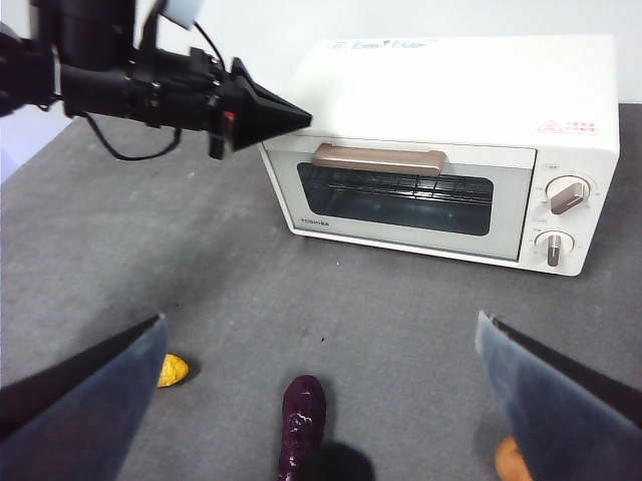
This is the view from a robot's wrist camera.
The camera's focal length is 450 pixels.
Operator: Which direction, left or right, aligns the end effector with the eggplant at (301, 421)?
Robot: Should be left.
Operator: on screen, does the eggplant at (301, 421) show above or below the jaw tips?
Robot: The eggplant at (301, 421) appears below the jaw tips in the frame.
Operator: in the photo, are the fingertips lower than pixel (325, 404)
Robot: No.
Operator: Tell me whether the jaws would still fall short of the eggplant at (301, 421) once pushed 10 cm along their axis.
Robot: yes
